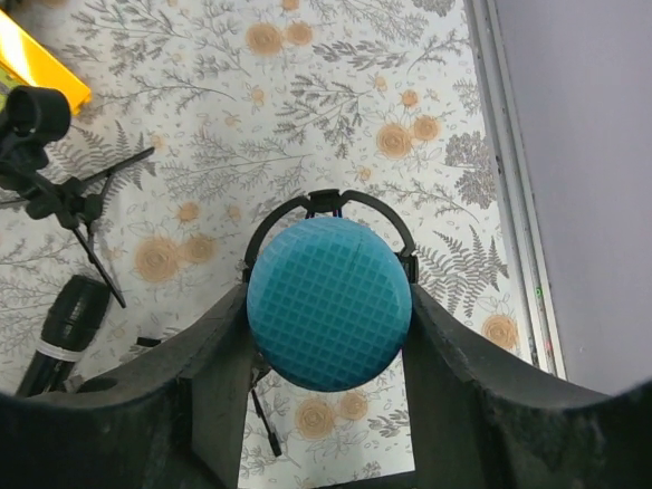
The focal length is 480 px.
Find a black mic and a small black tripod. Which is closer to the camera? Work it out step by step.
Black mic: at (80, 305), depth ≈ 42.0 cm
Small black tripod: at (11, 138), depth ≈ 26.1 cm
Depths: 26.1 < 42.0
Answer: small black tripod
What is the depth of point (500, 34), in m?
0.601
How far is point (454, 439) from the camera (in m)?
0.078
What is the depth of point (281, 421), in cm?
46.9
